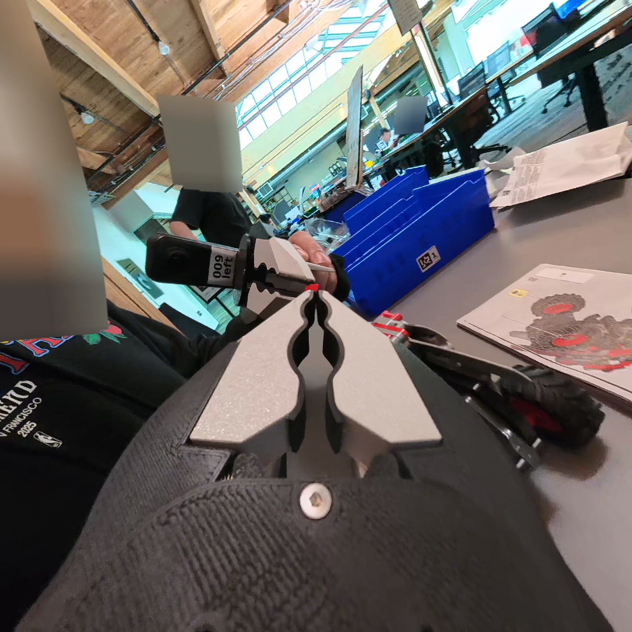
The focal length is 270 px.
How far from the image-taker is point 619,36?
4.008 ft

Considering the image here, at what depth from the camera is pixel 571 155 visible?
1.344ft

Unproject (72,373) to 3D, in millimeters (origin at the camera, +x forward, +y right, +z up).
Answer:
(232, -212, -51)

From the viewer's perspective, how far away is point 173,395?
75mm

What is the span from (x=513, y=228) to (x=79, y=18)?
4.211 metres

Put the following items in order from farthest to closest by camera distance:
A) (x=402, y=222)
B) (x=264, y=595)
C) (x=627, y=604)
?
(x=402, y=222) → (x=627, y=604) → (x=264, y=595)

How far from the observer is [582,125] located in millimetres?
2506

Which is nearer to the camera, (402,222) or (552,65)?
(402,222)

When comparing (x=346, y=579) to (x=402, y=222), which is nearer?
(x=346, y=579)

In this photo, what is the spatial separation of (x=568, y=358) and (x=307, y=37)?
6.163 m

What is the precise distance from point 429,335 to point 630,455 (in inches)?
5.18

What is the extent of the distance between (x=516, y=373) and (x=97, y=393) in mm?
324

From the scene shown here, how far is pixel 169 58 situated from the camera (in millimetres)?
3515

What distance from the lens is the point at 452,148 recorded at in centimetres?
341.9

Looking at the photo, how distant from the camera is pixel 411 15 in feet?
8.306

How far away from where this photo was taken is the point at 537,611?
3.8 cm

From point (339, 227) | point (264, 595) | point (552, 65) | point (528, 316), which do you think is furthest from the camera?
point (552, 65)

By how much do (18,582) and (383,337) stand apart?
25.6 centimetres

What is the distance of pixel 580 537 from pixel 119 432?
331mm

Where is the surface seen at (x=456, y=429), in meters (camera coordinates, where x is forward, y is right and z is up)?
(0.067, 0.035, -0.029)

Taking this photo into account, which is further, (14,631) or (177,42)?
(177,42)

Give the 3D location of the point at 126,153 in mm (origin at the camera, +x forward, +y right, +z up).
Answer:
(4375, -3116, 2661)

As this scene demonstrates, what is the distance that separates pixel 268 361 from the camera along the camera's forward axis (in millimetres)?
86
